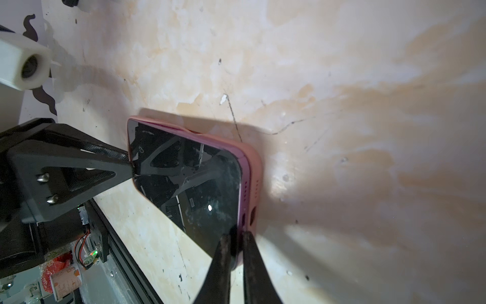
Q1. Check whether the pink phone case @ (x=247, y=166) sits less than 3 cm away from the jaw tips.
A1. no

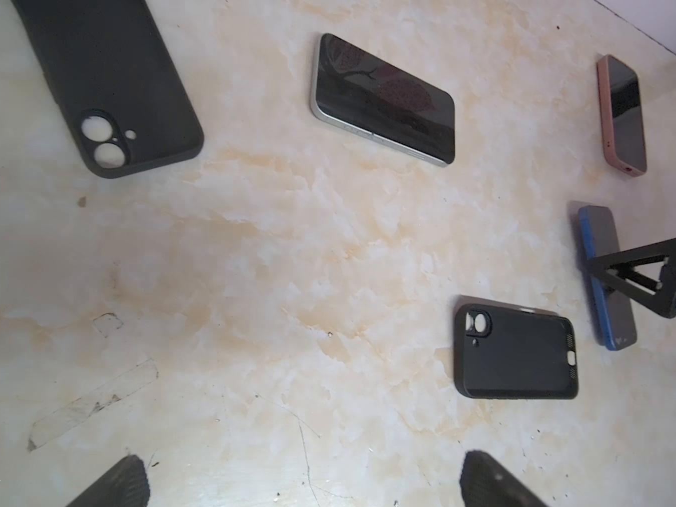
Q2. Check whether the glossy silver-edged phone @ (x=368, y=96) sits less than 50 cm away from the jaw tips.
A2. yes

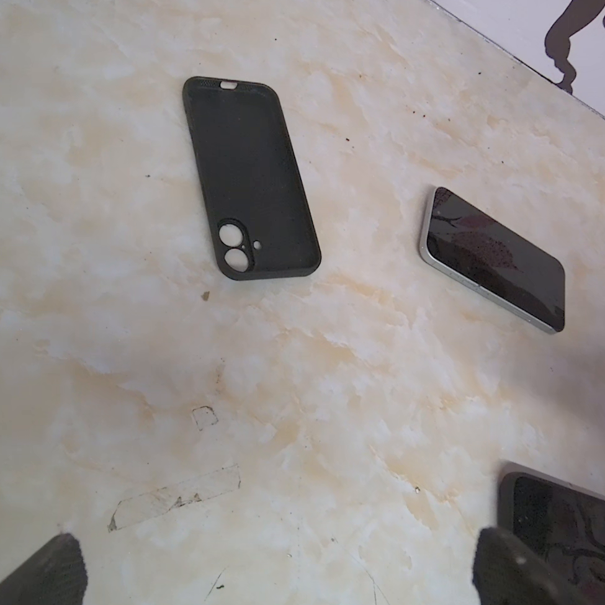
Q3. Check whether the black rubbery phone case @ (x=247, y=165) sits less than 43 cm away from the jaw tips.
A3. yes

